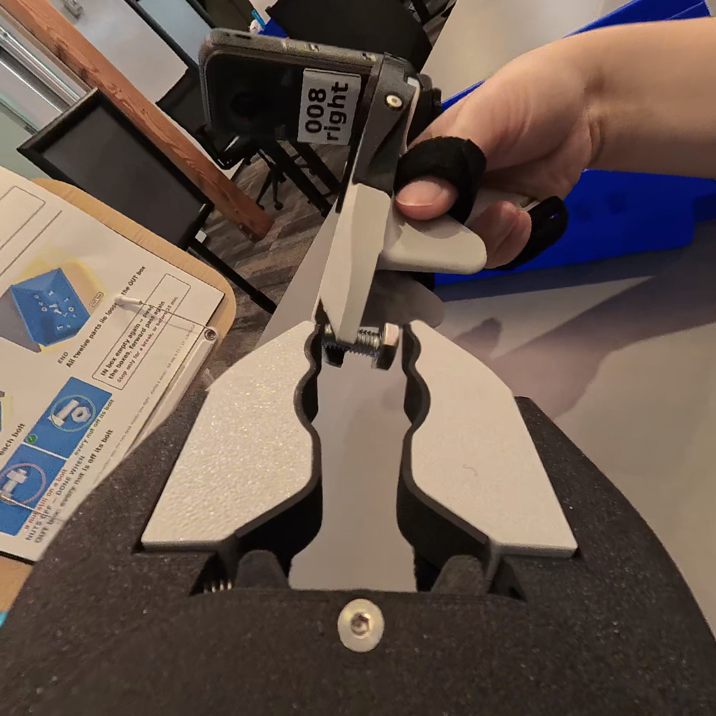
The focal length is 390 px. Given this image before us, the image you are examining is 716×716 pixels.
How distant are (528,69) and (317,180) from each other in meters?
3.25

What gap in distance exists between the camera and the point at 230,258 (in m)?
3.43

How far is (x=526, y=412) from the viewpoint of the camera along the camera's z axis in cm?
9.0

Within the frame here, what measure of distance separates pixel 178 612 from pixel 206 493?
0.02 metres

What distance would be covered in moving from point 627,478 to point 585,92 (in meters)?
0.22

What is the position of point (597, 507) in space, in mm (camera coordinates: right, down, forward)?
(42, 26, 69)

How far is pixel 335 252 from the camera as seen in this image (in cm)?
13.8

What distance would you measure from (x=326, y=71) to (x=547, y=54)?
0.338ft

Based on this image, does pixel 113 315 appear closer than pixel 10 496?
No

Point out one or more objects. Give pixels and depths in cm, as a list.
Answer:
- blue bin (606, 232): 30.3 cm
- instruction sheet (24, 314): 35.2 cm
- grey table (657, 415): 25.0 cm
- small nut (332, 349): 14.6 cm
- dark screen (115, 166): 81.6 cm
- silver bolt (371, 346): 14.0 cm

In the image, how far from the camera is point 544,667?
47 millimetres

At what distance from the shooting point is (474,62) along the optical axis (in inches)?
31.41

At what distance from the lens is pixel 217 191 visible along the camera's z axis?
2.88 metres

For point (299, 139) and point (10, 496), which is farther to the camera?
point (10, 496)

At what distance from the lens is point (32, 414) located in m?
0.34

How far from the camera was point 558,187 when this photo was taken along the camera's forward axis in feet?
0.64

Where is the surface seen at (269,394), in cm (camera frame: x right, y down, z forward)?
(-2.1, 0.8, 9.4)
